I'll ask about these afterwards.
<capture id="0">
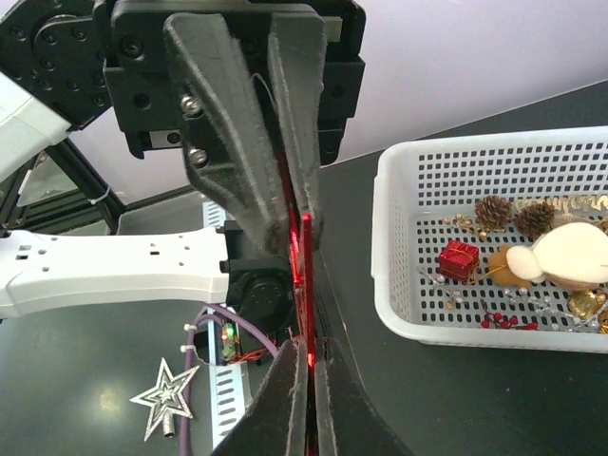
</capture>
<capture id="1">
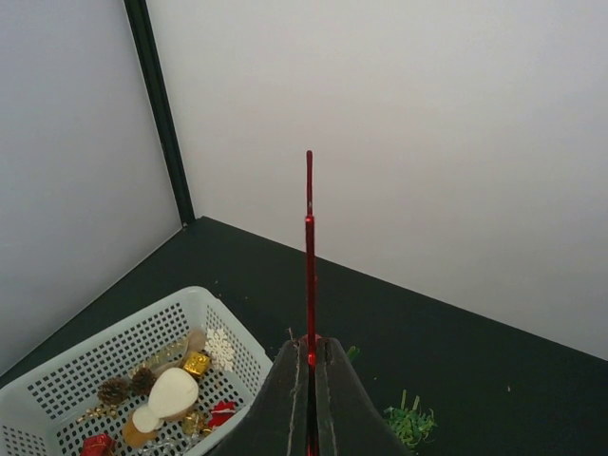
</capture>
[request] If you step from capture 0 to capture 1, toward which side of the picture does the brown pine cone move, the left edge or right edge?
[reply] left edge
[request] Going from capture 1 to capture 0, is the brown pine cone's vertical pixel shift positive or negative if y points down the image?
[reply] negative
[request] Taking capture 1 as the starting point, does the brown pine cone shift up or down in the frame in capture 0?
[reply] up
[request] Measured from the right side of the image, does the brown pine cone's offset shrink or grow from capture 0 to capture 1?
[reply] grow
